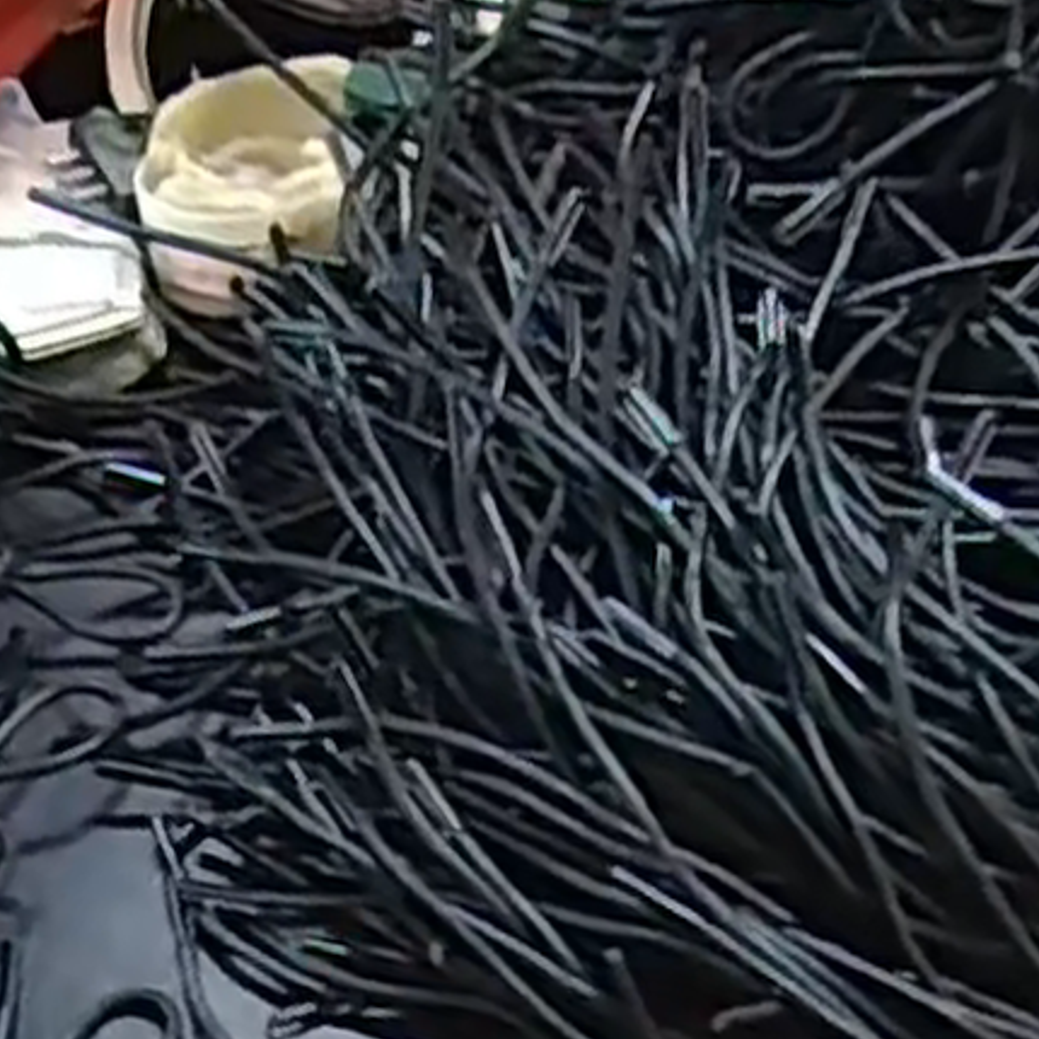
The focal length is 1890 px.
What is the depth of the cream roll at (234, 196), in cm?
39.9
